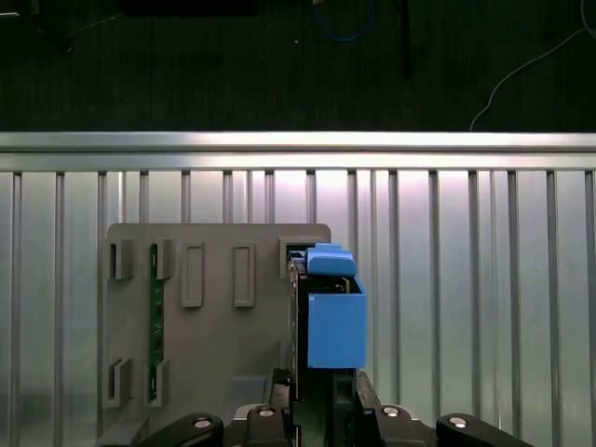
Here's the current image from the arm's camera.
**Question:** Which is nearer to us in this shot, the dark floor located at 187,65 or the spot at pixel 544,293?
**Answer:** The spot at pixel 544,293.

